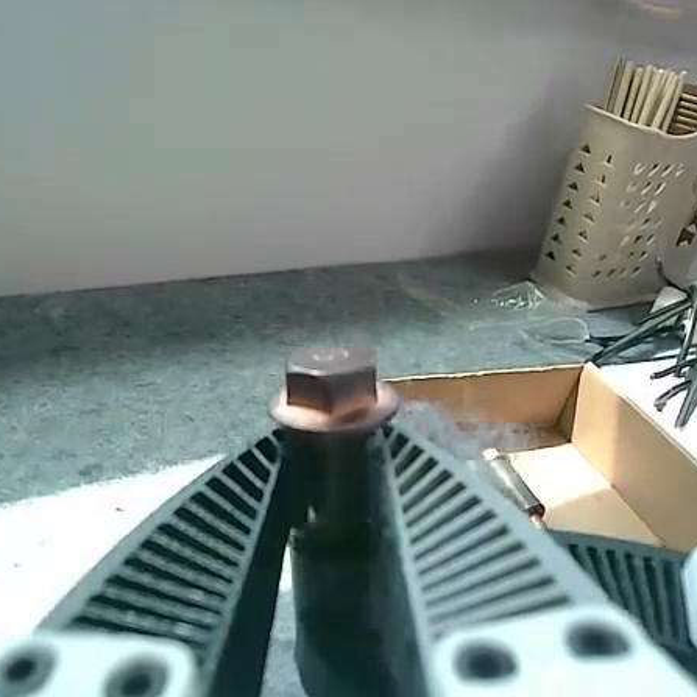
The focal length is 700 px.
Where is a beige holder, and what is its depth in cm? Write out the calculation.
Pixel: (651, 183)
Edges: (607, 306), (666, 135)
Apparent size = sqrt((666 - 607)**2 + (306 - 135)**2) = 181 px
Actual size ~ 15.5 cm
Depth = focal length * actual size / apparent size = 700 * 15.5 / 181 = 59.9 cm
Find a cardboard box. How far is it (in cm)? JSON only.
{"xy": [651, 473], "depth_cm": 37.2}
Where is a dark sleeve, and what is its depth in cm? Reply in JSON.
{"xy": [340, 605], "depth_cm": 11.7}
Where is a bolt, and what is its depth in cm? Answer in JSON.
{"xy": [334, 385], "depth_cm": 10.9}
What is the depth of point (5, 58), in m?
0.388
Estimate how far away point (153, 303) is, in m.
0.482
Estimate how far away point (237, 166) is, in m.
0.493
